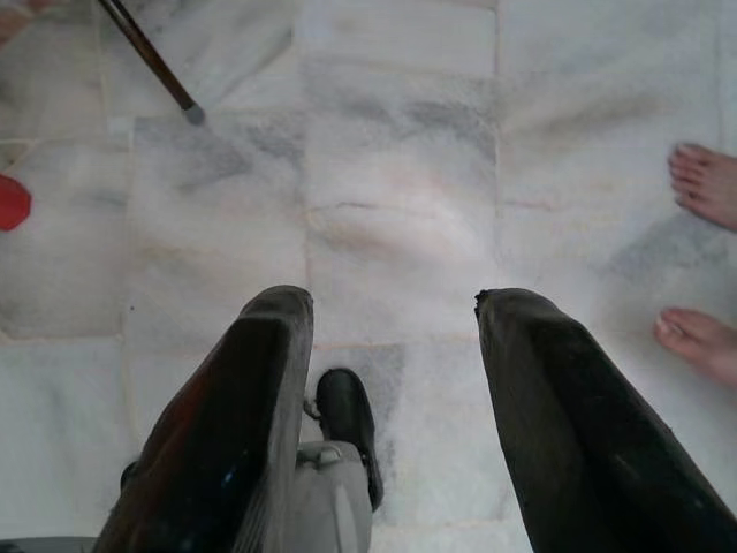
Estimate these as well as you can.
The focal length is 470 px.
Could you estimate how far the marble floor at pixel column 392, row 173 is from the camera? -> Approximately 67.0 cm.
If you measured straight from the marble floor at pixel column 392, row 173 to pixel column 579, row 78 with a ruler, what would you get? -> Just about 30.9 cm.
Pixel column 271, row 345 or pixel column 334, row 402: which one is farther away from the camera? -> The more distant is pixel column 334, row 402.
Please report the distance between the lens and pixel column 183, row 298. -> About 66.5 cm.
